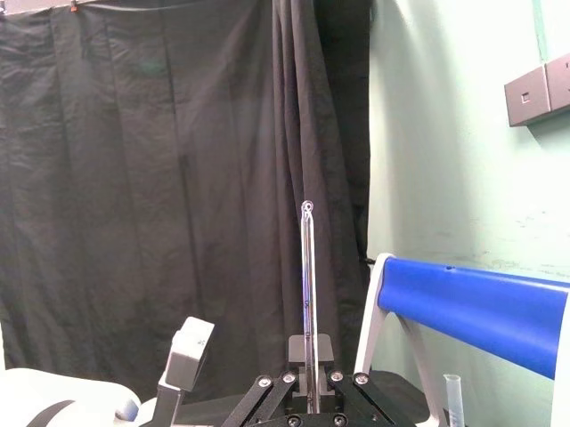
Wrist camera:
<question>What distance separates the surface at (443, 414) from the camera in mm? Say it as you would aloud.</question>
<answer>five hundred seventeen millimetres</answer>
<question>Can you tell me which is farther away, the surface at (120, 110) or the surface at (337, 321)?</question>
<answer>the surface at (120, 110)</answer>
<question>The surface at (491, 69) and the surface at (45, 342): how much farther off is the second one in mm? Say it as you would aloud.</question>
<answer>three hundred ninety-eight millimetres</answer>
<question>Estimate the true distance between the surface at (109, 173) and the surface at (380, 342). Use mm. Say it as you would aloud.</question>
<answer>one thousand one hundred thirty-two millimetres</answer>
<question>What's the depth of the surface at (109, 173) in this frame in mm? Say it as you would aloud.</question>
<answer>one thousand one hundred seventy-two millimetres</answer>
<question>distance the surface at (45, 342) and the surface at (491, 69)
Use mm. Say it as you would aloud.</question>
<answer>one thousand five hundred two millimetres</answer>
